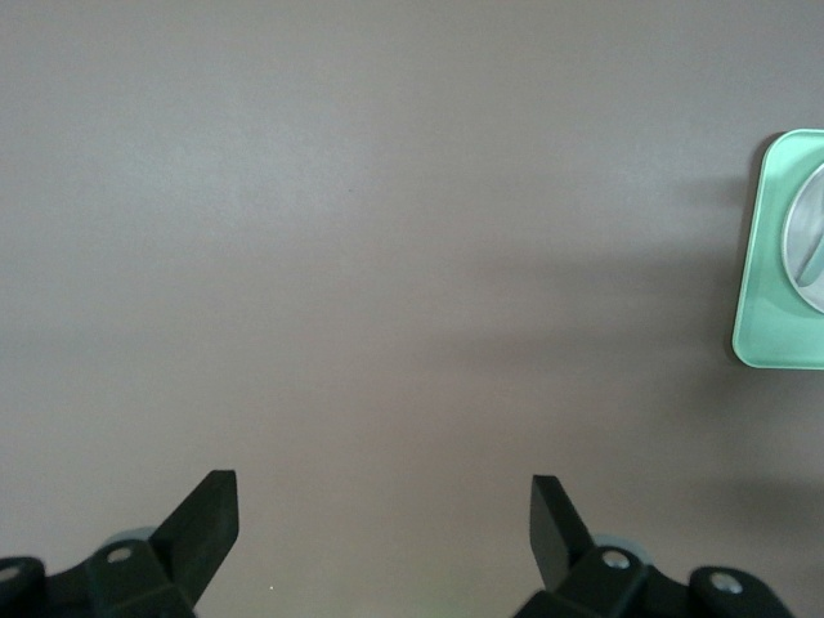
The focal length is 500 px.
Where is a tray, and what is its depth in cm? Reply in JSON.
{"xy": [774, 277], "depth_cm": 56.1}
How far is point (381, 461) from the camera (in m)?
0.602
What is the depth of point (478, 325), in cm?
57.2
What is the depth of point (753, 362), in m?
0.581
